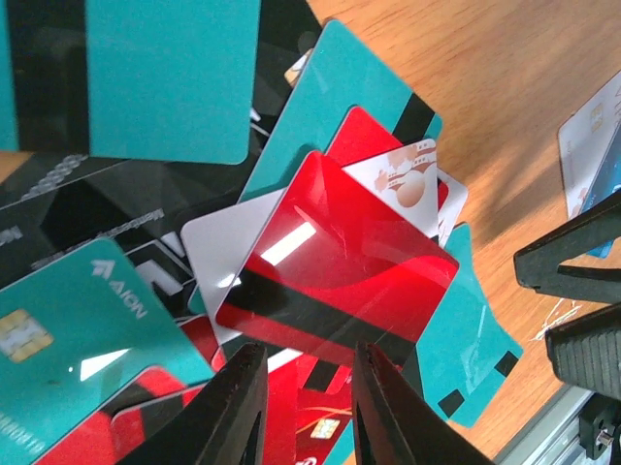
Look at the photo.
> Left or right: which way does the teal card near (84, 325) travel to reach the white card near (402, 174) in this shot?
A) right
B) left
A
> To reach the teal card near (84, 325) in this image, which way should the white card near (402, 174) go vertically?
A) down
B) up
A
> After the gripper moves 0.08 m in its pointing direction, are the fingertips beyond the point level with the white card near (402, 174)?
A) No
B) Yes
B
